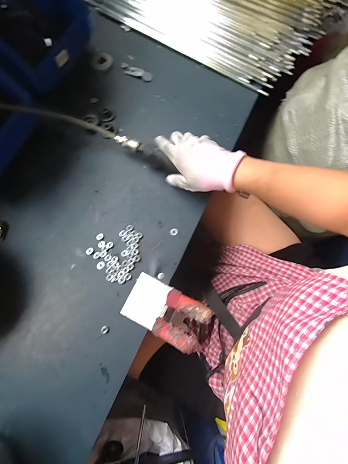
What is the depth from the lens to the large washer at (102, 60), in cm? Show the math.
Opposite edges: (91, 61), (113, 61)
Real size across the view ≈ 4.9 cm
Apparent size = 113 − 91 = 22 px
Focal length ≈ 220 px
Depth = focal length × real size ÷ apparent size = 220 × 4.9 ÷ 22 = 49.0 cm
